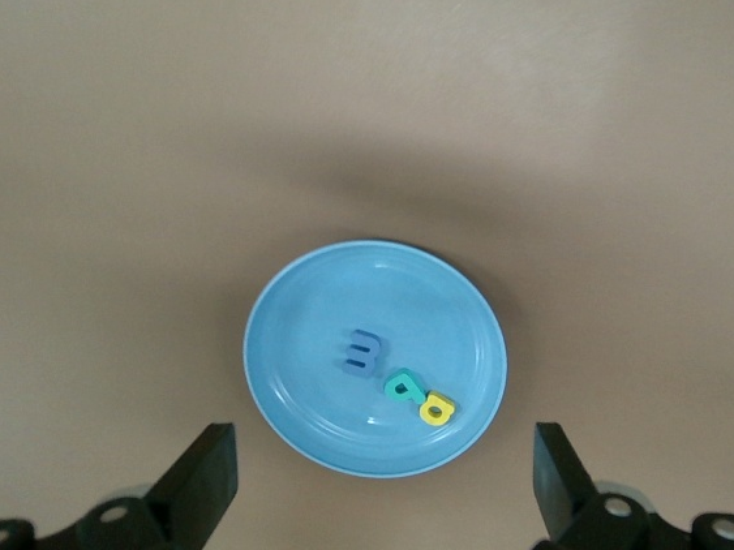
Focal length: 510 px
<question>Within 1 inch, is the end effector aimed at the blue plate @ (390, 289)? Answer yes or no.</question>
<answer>Yes.</answer>
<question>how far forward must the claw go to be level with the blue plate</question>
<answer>8.5 inches.</answer>
